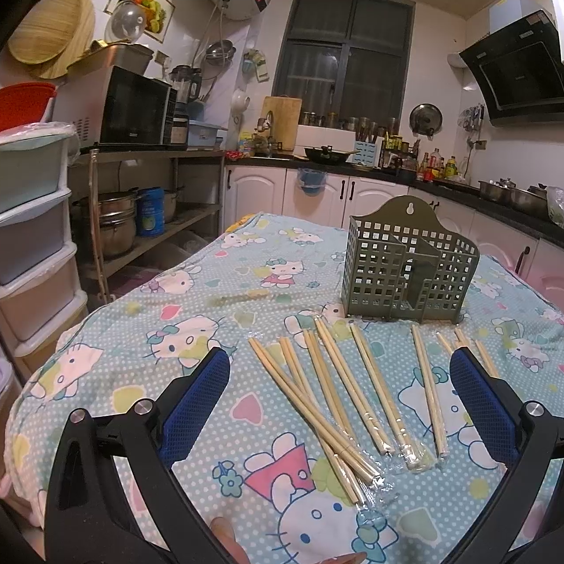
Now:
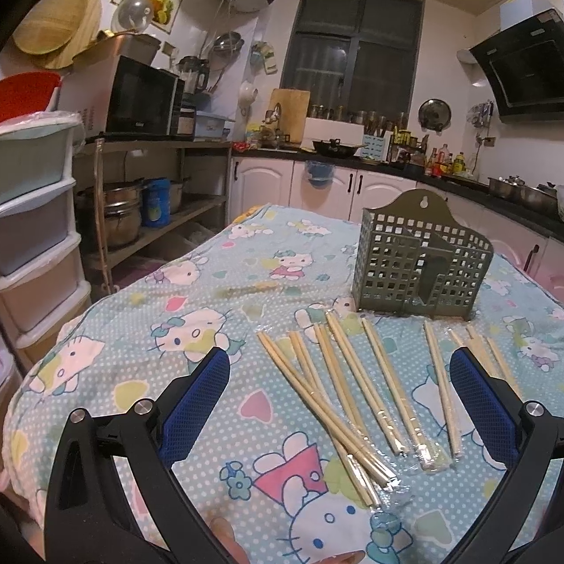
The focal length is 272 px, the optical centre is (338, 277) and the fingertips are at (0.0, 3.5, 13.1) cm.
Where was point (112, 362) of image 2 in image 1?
[110, 369]
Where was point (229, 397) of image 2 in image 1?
[222, 400]
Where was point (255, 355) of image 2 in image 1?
[246, 361]
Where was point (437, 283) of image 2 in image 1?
[424, 288]
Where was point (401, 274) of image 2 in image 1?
[388, 279]
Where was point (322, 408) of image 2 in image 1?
[310, 410]
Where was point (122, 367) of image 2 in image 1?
[119, 373]
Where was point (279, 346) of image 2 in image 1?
[270, 352]
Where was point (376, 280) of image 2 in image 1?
[363, 286]
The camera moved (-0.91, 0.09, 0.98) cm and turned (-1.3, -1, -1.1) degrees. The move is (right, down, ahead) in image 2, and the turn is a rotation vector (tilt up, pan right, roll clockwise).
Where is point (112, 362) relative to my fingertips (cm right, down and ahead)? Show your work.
Match in image 1: (110, 369)
Lens distortion: too large to triangulate
Depth by eye ≈ 17.6 cm
Right of the camera ≈ -20.8 cm
Down from the camera ≈ 7.8 cm
From the fingertips = (right, down, depth) - fingertips = (-20.8, 7.8, 17.6) - (0.0, 3.5, 13.1) = (-20.8, 4.3, 4.5) cm
Would the fingertips close on that exact spot? no
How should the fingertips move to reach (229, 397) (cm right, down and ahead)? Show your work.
Match in image 1: (222, 400)
Lens distortion: too large to triangulate
Depth by eye ≈ 18.9 cm
Right of the camera ≈ -8.6 cm
Down from the camera ≈ 9.5 cm
From the fingertips = (right, down, depth) - fingertips = (-8.6, 9.5, 18.9) - (0.0, 3.5, 13.1) = (-8.6, 6.0, 5.8) cm
Would the fingertips close on that exact spot? no
